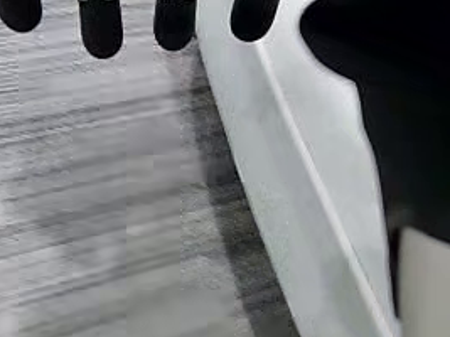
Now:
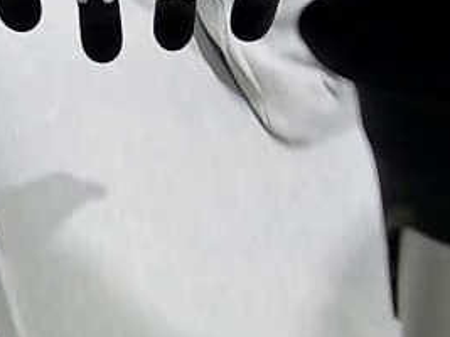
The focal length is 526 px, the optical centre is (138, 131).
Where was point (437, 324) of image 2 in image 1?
on the gripper
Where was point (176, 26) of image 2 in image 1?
on the gripper
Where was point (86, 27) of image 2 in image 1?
on the gripper
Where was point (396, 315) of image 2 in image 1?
on the gripper
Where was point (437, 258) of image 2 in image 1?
on the gripper
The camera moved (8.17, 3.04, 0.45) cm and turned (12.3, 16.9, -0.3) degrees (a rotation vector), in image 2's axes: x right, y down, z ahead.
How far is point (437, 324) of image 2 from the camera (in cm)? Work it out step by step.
Same point in image 1: it moves with the camera, so can't triangulate
Depth by eye ≈ 7.6 cm
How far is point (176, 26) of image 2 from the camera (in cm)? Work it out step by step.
Same point in image 1: it moves with the camera, so can't triangulate
Depth by eye ≈ 19.3 cm
